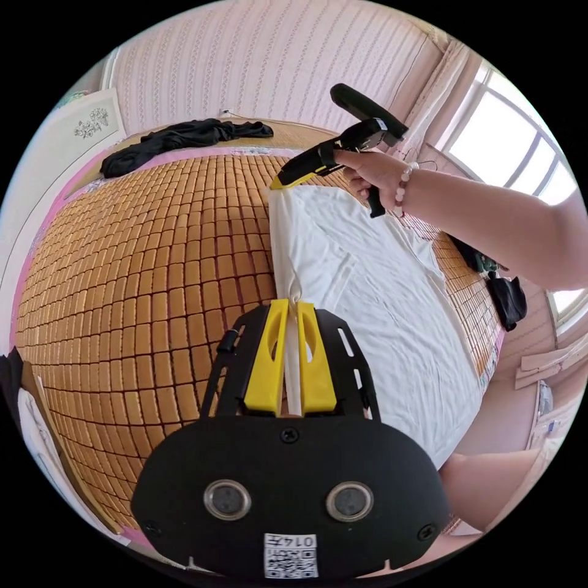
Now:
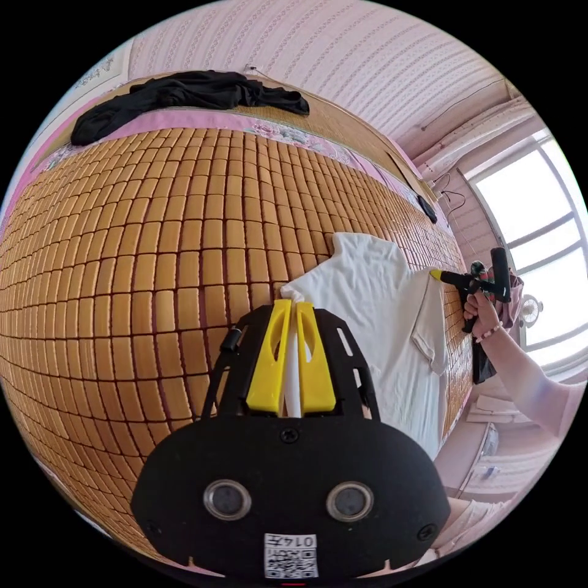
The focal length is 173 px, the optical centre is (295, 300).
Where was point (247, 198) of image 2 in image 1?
[228, 182]
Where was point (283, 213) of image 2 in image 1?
[250, 185]
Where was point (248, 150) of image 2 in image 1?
[228, 163]
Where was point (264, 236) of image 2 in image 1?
[238, 194]
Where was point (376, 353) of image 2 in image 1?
[334, 247]
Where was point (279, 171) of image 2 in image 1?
[249, 169]
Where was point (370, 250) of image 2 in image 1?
[318, 194]
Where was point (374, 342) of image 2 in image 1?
[330, 240]
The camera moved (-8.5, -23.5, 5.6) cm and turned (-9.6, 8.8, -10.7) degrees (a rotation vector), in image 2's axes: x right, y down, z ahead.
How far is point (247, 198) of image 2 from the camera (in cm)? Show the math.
In image 1: (228, 182)
Lens distortion: too large to triangulate
Depth ~ 22.1 cm
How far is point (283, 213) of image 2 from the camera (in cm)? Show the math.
In image 1: (250, 185)
Lens distortion: too large to triangulate
Depth ~ 24.5 cm
